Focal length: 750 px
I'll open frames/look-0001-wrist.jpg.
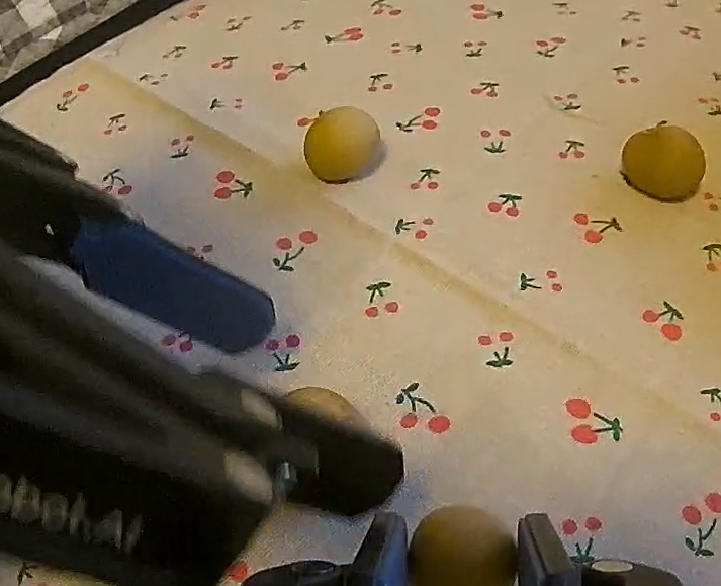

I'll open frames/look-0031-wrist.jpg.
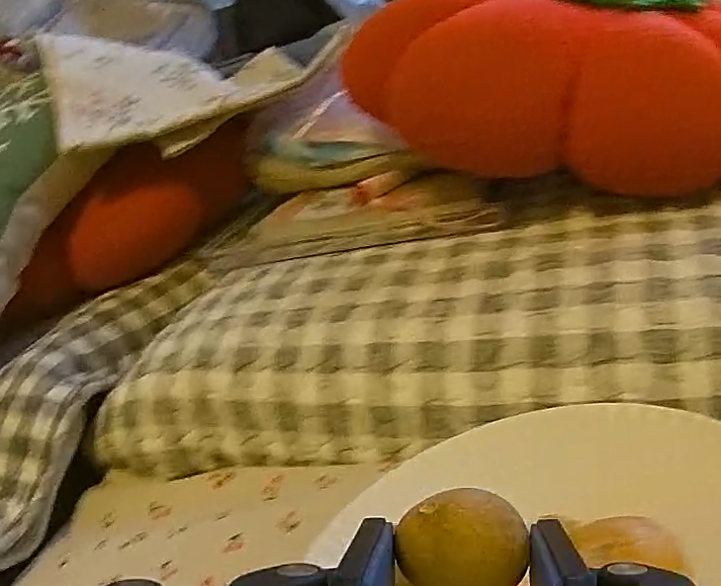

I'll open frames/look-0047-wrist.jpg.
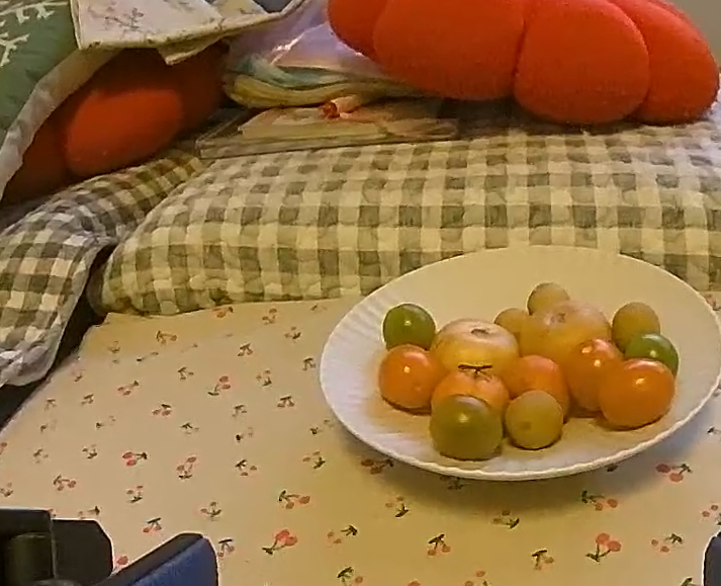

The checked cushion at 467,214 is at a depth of 523 mm.
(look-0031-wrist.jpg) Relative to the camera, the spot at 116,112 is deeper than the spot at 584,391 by 266 mm.
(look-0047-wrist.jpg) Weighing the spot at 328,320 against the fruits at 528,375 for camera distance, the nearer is the fruits at 528,375.
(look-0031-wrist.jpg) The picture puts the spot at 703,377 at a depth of 331 mm.
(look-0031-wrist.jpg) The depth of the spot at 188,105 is 634 mm.
